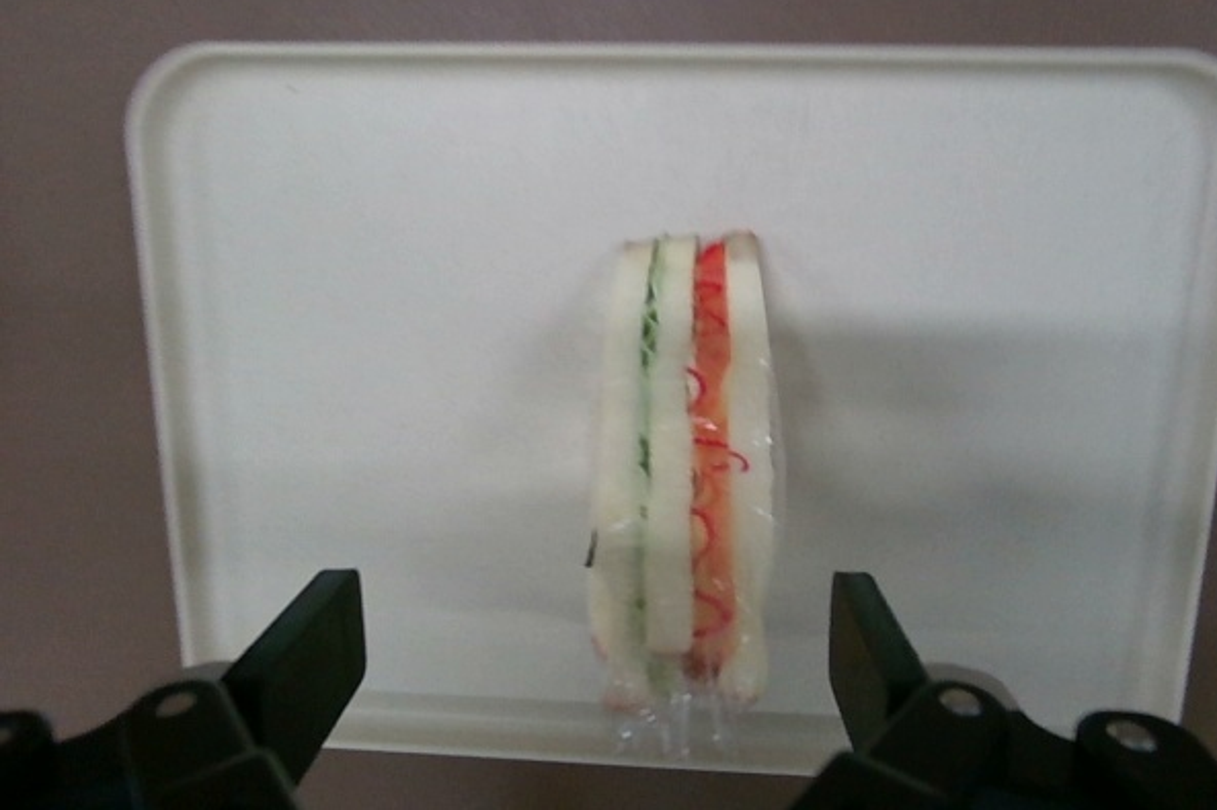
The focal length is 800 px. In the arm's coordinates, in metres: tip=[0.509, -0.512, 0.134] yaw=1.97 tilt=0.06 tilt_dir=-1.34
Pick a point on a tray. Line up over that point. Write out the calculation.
Tray: at (1006, 234)
Going straight down, the gripper lands at: (625, 503)
Gap right in the image: about 0.124 m
Gap up in the image: about 0.065 m
Image right, in the arm's axes = (cos(yaw), sin(yaw)) = (cos(1.97), sin(1.97)) = (-0.389, 0.921)
Image up, in the arm's axes = (-sin(yaw), cos(yaw)) = (-0.921, -0.389)
Move = gap right * image right + gap up * image up = 0.124 * (-0.389, 0.921) + 0.065 * (-0.921, -0.389) = (-0.108, 0.089) m
Goal = tip + move = (0.509, -0.512) + (-0.108, 0.089) = (0.401, -0.423) m
Length of the move = sqrt((-0.108)^2 + 0.089^2) = 0.140 m
Lined up to begin with (within 0.02 m)? 0.140 >= 0.02, so no
